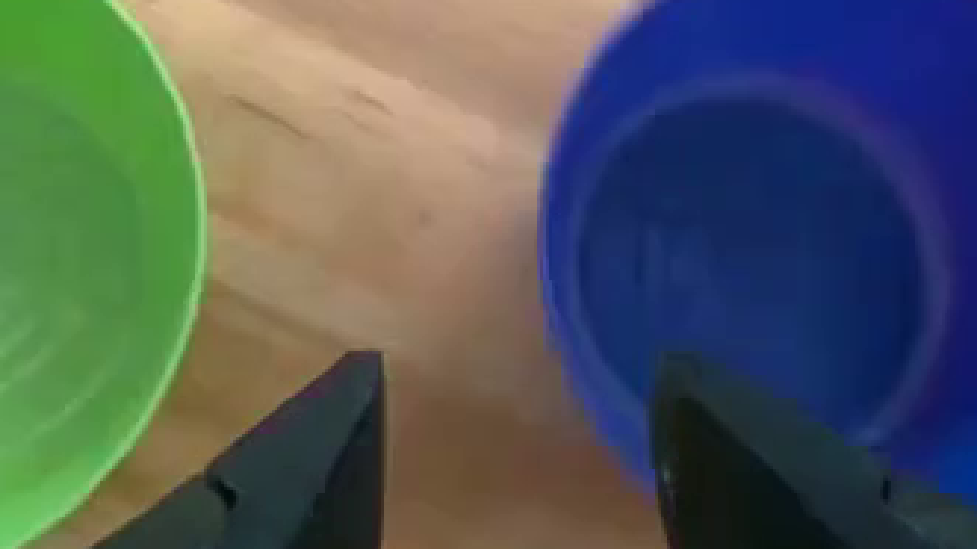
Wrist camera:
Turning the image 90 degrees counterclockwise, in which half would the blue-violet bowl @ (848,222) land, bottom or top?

Top

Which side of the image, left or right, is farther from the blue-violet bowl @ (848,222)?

Left

